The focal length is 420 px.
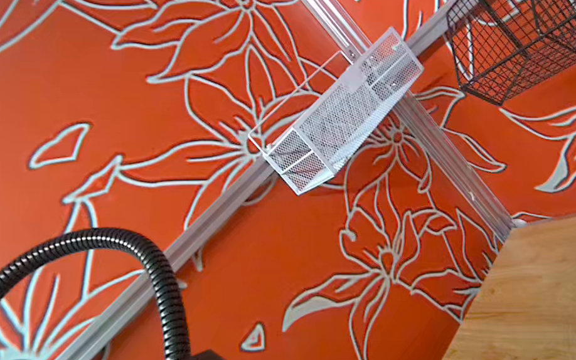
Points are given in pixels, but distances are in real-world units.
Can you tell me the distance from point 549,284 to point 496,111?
282 mm

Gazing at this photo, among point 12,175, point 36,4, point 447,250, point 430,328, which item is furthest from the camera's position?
point 447,250

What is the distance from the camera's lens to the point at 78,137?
2.065 ft

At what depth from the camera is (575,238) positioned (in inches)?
24.43

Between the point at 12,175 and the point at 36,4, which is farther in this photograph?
the point at 36,4

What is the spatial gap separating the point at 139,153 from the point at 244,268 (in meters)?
0.219

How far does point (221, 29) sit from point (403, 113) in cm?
36.2

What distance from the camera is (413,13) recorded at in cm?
67.8

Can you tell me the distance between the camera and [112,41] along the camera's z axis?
0.674 metres

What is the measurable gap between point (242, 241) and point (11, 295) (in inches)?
11.23

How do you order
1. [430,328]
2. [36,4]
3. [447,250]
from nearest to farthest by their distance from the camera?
[36,4] < [430,328] < [447,250]

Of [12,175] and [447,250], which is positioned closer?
[12,175]

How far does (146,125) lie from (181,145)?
5.5 cm

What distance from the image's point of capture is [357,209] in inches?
29.29

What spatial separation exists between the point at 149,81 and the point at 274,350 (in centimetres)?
42.7

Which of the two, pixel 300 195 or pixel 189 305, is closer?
pixel 189 305

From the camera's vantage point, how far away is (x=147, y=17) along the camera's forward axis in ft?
2.298

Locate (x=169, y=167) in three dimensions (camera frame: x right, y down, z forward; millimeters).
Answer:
(-169, -17, 658)

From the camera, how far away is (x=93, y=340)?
55.9cm

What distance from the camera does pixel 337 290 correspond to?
697 millimetres

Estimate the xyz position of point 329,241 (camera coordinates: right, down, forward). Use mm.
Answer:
(75, 98, 713)

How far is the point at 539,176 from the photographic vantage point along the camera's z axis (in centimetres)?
70.1

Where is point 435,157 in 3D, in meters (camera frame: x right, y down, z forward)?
(0.300, -0.043, 0.820)
